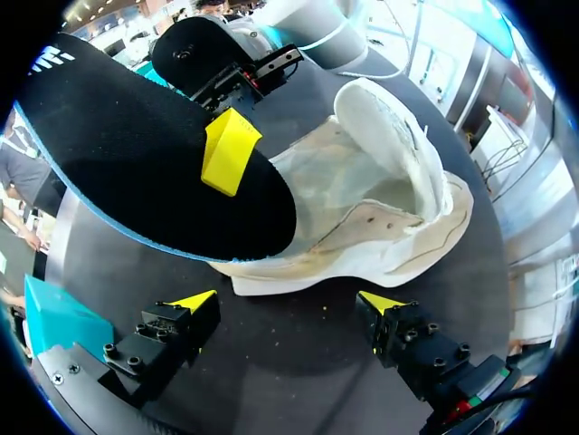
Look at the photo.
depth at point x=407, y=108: 12 inches.
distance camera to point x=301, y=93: 13 inches.
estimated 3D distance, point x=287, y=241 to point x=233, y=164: 2 inches.
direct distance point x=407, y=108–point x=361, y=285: 15 inches.
